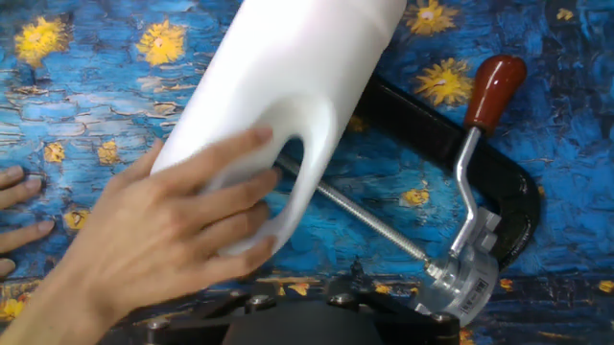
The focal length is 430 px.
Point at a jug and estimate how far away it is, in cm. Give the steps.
Location: (297, 57)
Edges: (205, 73), (339, 140)
Size in the image = √((339 − 205)² + (140 − 73)²) = 150 px
True size ≈ 11.7 cm
Distance = focal length × true size / size in the image = 430 × 11.7 / 150 = 33.5 cm
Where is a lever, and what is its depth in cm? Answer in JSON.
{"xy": [502, 71], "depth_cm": 39.9}
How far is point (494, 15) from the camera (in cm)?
44.4
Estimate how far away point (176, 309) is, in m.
0.436
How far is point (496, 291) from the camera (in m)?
0.436
